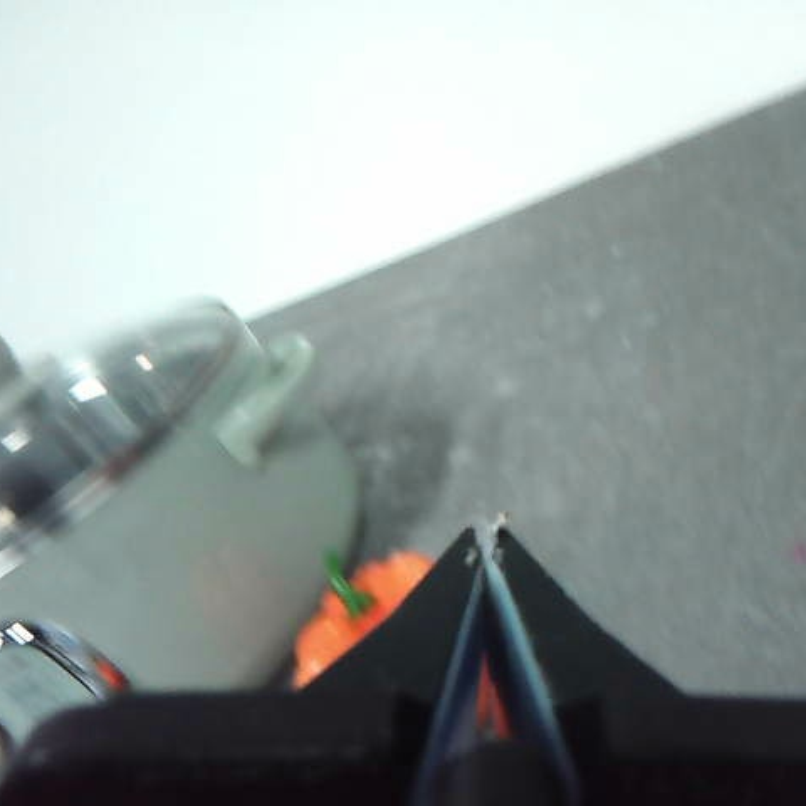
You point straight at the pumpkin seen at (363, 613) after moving 2in to the left and 5in down.
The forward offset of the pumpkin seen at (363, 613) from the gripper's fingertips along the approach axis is 5in.
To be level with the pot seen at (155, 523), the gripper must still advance 6in.
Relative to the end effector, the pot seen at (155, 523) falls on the left.
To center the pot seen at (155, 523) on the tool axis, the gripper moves 5in to the left and 3in down.
